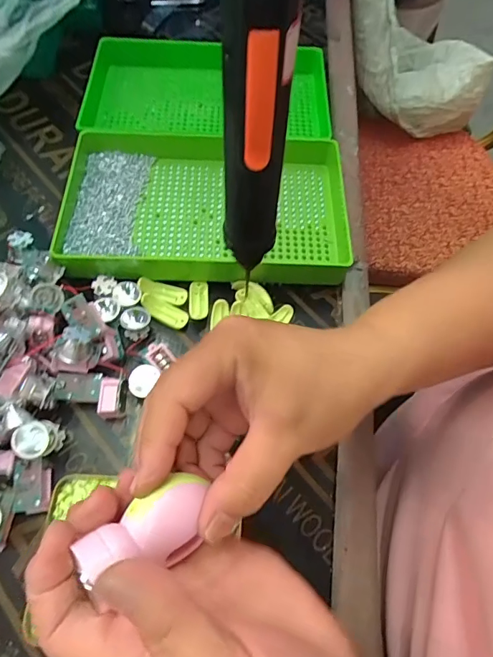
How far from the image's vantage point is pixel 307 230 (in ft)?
1.351

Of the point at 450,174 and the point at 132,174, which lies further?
the point at 450,174

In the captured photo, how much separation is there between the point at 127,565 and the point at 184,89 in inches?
19.05

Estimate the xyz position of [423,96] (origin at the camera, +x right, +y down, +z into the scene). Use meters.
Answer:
(0.331, -0.434, 0.828)

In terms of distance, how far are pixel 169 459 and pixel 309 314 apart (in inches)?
8.69

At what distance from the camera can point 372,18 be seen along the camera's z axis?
751 mm

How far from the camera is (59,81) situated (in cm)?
51.3

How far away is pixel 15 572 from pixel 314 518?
200mm

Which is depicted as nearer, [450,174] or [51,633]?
[51,633]

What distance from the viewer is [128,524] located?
7.58 inches

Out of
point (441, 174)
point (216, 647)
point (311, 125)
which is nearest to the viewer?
point (216, 647)

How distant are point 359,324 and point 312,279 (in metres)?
0.138

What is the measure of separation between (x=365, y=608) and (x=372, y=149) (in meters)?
0.792

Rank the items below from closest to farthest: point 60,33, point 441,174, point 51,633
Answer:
point 51,633
point 60,33
point 441,174

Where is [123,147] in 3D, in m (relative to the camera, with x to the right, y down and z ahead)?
(-0.120, -0.177, 0.433)

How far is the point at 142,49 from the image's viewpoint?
1.587ft

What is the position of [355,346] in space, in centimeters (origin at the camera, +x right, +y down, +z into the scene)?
(5.6, 0.9, 22.5)

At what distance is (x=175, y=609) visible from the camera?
152 millimetres

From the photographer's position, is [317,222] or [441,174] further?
[441,174]

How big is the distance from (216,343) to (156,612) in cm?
10.9

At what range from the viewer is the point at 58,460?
1.051ft

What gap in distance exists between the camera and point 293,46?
0.616 feet

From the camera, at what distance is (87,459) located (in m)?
0.321
